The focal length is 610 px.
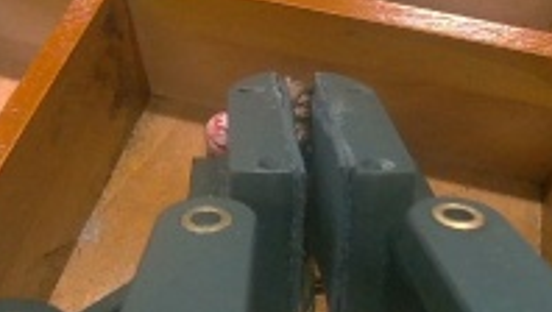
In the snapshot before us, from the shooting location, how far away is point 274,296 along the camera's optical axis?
0.09m

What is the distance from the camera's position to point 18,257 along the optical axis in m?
0.14

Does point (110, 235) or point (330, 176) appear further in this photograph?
point (110, 235)

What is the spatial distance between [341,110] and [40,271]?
0.09 m

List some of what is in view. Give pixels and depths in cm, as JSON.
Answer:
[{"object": "box", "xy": [82, 118], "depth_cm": 14.9}]

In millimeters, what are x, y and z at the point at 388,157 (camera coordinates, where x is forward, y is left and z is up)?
(81, -15, 0)

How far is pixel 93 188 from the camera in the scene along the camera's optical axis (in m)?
0.17

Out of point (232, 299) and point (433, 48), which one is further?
point (433, 48)

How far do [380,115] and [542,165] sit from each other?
0.305 feet

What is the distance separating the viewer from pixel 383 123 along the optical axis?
9.0 centimetres

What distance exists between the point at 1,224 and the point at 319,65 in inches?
3.34

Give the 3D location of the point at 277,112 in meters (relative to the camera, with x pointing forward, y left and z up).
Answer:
(0.097, 0.000, 0.007)

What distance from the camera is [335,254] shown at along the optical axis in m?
0.08

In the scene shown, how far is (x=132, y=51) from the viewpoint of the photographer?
0.17 meters

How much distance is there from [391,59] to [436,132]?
28 millimetres

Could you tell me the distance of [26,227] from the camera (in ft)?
0.45

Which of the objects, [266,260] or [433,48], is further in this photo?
[433,48]

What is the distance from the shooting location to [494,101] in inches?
5.98
